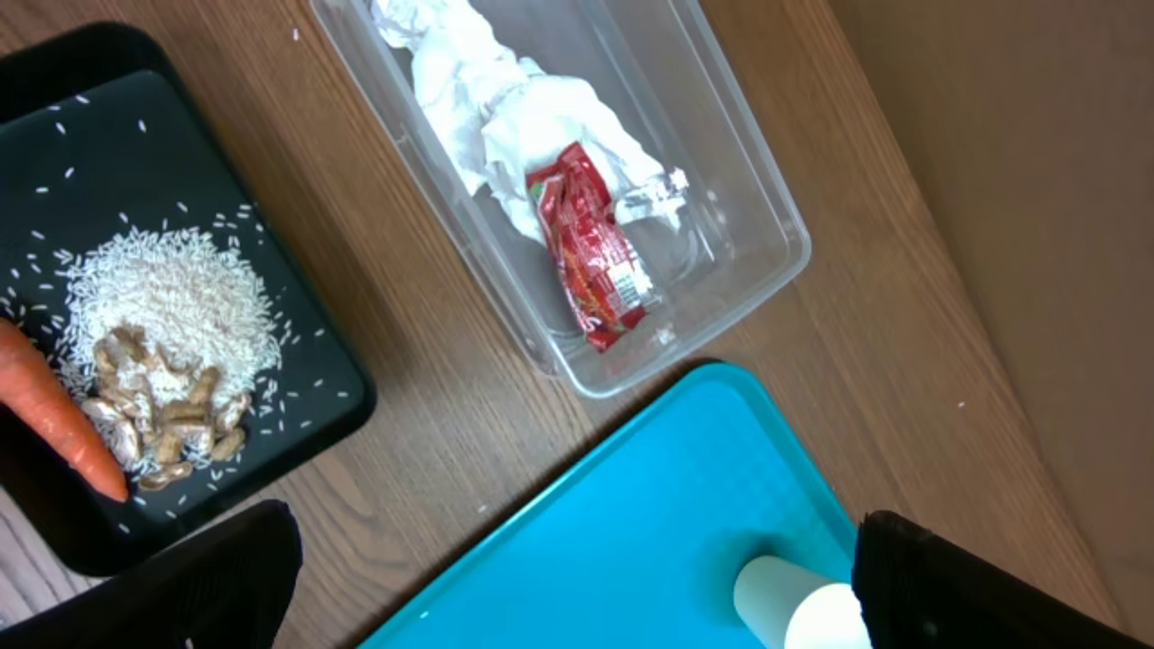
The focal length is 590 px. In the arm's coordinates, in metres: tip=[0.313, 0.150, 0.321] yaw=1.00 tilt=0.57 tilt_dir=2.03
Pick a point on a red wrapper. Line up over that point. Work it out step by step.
Red wrapper: at (606, 282)
Spot straight below the gripper: (428, 385)
Offset right in the picture ≈ 0.117 m
Offset up in the picture ≈ 0.073 m
Picture right, in the arm's axes = (cos(yaw), sin(yaw)) = (cos(1.00), sin(1.00)) = (0.540, 0.841)
Picture up, in the arm's axes = (-sin(yaw), cos(yaw)) = (-0.841, 0.540)
Move = offset right · picture right + offset up · picture up = 0.117 · (0.540, 0.841) + 0.073 · (-0.841, 0.540) = (0.002, 0.138) m
Goal = tip + move = (0.313, 0.150) + (0.002, 0.138) = (0.315, 0.288) m
Distance to move = √(0.002² + 0.138²) = 0.138 m
Lined up already (within 0.02 m)? 0.138 ≥ 0.02, so no
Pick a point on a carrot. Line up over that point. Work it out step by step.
Carrot: at (33, 395)
Spot straight below the gripper: (428, 385)
Offset right in the picture ≈ -0.218 m
Offset up in the picture ≈ -0.002 m
Picture right, in the arm's axes = (cos(yaw), sin(yaw)) = (cos(1.00), sin(1.00)) = (0.540, 0.841)
Picture up, in the arm's axes = (-sin(yaw), cos(yaw)) = (-0.841, 0.540)
Move = offset right · picture right + offset up · picture up = -0.218 · (0.540, 0.841) + (-0.002) · (-0.841, 0.540) = (-0.116, -0.184) m
Goal = tip + move = (0.313, 0.150) + (-0.116, -0.184) = (0.197, -0.034) m
Distance to move = √((-0.116)² + (-0.184)²) = 0.218 m
Lined up already (within 0.02 m)? 0.218 ≥ 0.02, so no
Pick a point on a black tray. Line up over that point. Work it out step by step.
Black tray: at (94, 83)
Spot straight below the gripper: (428, 385)
Offset right in the picture ≈ -0.199 m
Offset up in the picture ≈ 0.184 m
Picture right, in the arm's axes = (cos(yaw), sin(yaw)) = (cos(1.00), sin(1.00)) = (0.540, 0.841)
Picture up, in the arm's axes = (-sin(yaw), cos(yaw)) = (-0.841, 0.540)
Move = offset right · picture right + offset up · picture up = -0.199 · (0.540, 0.841) + 0.184 · (-0.841, 0.540) = (-0.262, -0.068) m
Goal = tip + move = (0.313, 0.150) + (-0.262, -0.068) = (0.051, 0.082) m
Distance to move = √((-0.262)² + (-0.068)²) = 0.271 m
Lined up already (within 0.02 m)? 0.271 ≥ 0.02, so no
